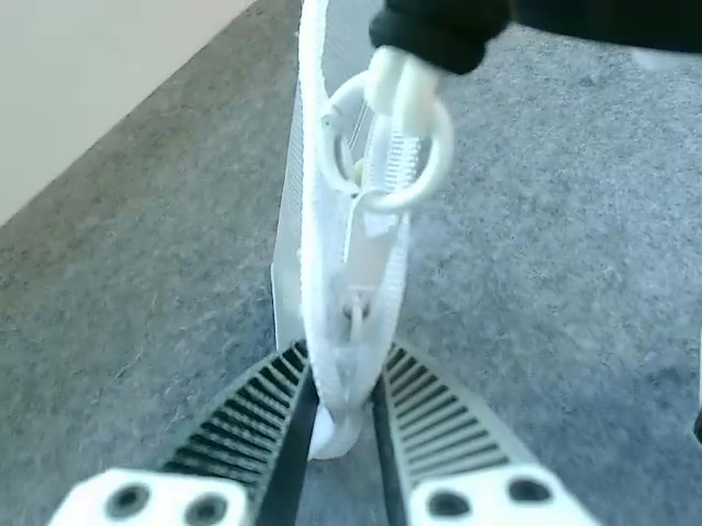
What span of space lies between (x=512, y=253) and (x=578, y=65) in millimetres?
171

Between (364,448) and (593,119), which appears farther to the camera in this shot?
(593,119)

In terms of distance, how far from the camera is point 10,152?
1.416 ft

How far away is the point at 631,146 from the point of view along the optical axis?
12.51 inches

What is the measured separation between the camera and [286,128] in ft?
1.341

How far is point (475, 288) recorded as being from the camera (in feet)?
0.961

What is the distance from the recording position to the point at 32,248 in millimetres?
407

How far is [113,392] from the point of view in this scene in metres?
0.314

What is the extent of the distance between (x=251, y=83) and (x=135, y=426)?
308 millimetres

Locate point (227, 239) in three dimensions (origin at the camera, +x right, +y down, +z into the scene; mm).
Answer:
(-90, -19, 359)

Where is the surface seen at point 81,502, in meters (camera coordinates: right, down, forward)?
(-0.036, 0.032, 0.066)

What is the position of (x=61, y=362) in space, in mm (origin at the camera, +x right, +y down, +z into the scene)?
(-197, 65, 337)

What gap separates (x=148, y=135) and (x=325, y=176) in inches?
16.33

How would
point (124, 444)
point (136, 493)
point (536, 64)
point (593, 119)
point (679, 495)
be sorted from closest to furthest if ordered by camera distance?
point (136, 493), point (679, 495), point (124, 444), point (593, 119), point (536, 64)

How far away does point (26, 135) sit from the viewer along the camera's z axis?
43.6 cm

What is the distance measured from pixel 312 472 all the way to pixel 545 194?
218 mm

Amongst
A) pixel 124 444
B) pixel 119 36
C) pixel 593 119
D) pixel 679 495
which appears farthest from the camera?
pixel 119 36

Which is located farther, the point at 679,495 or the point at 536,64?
the point at 536,64

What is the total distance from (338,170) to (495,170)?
0.870 ft

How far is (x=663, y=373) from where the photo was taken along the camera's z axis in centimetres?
24.3

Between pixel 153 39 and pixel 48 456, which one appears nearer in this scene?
pixel 48 456

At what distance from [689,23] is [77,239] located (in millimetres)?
427

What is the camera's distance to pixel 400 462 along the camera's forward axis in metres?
0.077
